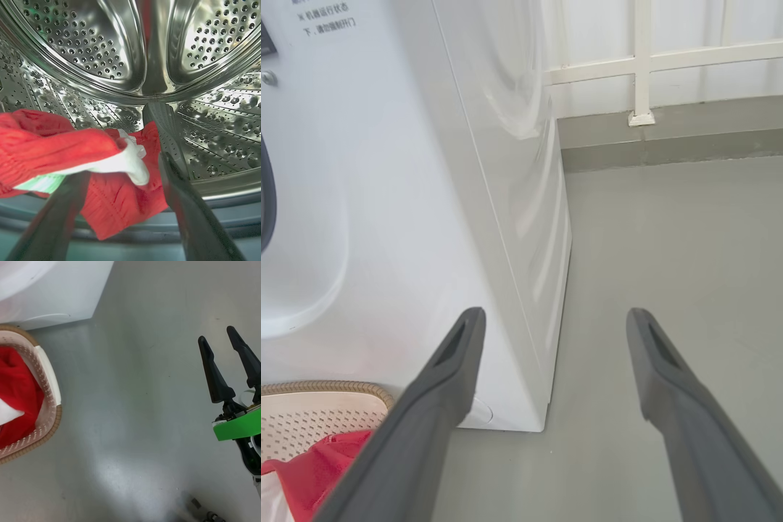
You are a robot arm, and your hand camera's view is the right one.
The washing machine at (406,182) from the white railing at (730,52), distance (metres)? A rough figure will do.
approx 0.87 metres
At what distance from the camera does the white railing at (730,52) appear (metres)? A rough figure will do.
Looks like 0.75 metres.
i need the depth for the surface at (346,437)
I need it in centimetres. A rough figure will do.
Maybe 42 centimetres.
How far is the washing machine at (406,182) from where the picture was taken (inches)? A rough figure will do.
Roughly 8 inches from the viewpoint.
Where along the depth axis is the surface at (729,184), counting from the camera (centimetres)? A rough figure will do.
I'd estimate 73 centimetres.
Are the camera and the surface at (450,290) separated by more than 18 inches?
No.
